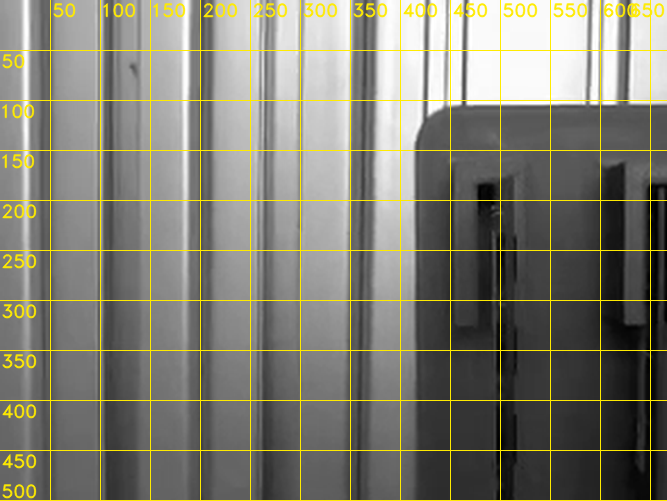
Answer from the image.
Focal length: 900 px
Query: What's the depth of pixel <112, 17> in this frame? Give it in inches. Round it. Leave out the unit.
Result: 9
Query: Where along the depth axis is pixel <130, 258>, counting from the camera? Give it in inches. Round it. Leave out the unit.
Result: 9
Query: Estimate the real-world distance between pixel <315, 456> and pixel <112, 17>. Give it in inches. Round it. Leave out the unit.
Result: 5
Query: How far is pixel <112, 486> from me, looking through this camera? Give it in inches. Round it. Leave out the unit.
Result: 9
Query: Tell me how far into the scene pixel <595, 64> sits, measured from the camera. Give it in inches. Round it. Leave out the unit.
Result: 8
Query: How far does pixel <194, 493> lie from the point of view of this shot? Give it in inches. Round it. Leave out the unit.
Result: 9
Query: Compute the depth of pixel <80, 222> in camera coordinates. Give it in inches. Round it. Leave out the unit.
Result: 9
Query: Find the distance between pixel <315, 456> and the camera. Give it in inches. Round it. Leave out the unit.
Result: 9
